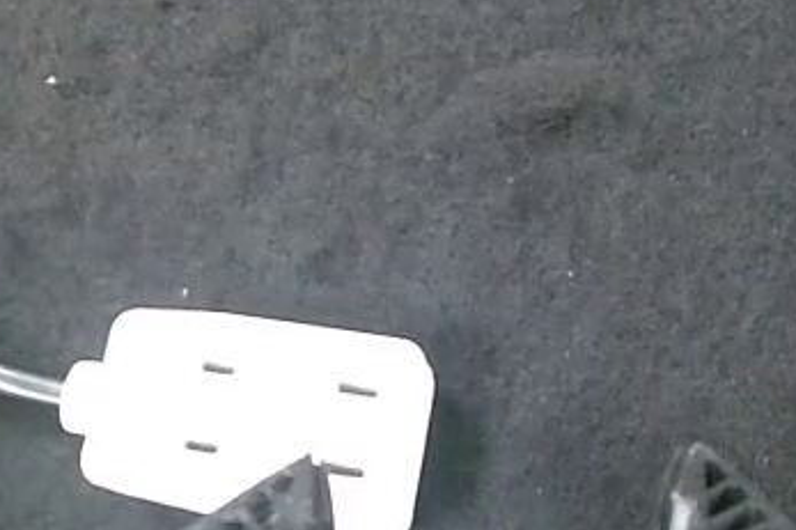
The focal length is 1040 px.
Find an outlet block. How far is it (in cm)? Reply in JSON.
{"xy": [251, 418], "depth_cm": 15.0}
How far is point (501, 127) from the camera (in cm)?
17.6
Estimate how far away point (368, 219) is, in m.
0.17
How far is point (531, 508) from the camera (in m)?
0.16
